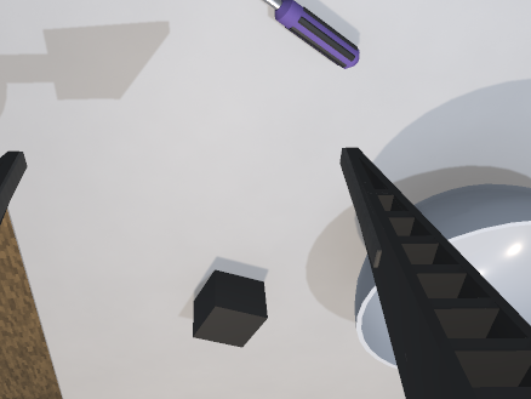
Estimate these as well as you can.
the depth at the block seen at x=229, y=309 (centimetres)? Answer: 34.5 cm.
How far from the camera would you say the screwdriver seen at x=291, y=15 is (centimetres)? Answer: The screwdriver seen at x=291, y=15 sits about 23.0 cm away.
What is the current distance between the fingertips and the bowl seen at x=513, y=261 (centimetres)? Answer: I'd put it at 32.0 cm.
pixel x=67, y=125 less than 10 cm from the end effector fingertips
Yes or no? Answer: No.
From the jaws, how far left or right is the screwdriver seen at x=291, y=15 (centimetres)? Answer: It's 4.2 cm to the right.
